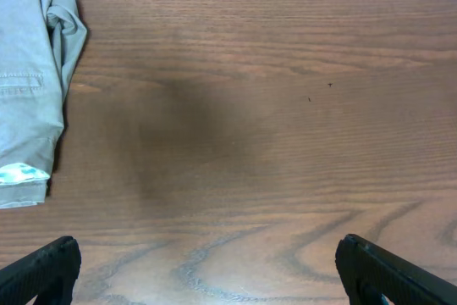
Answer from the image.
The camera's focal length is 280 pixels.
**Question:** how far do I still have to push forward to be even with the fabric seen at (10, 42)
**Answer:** 24.1cm

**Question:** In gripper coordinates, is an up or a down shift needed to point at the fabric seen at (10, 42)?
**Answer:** up

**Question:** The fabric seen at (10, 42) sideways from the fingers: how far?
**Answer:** 21.3cm left

